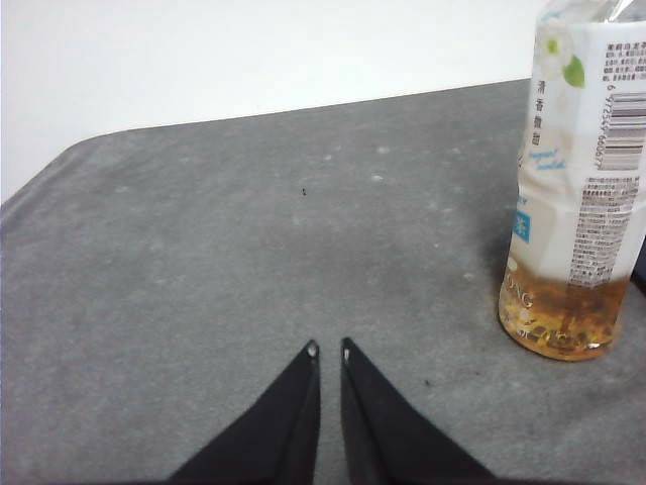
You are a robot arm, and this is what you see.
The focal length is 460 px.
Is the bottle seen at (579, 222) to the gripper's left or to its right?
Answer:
Right
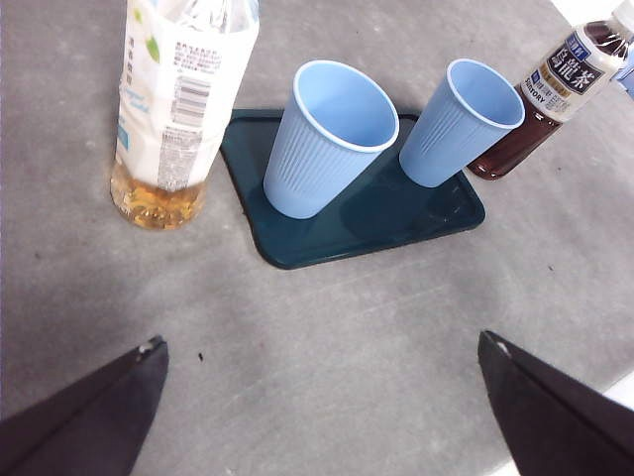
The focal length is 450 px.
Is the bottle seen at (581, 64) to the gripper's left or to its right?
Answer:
Right
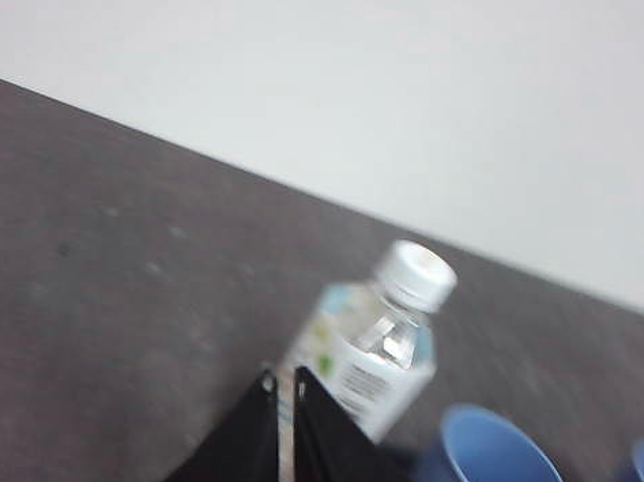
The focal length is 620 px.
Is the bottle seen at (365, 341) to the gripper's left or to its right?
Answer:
Right
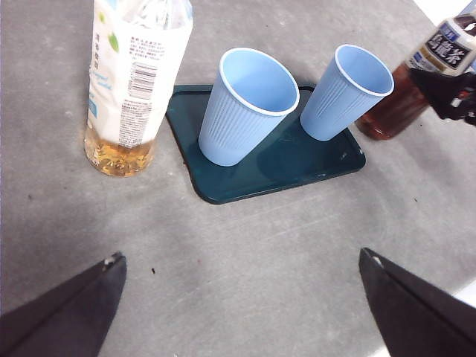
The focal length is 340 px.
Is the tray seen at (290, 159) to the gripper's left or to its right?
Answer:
Right
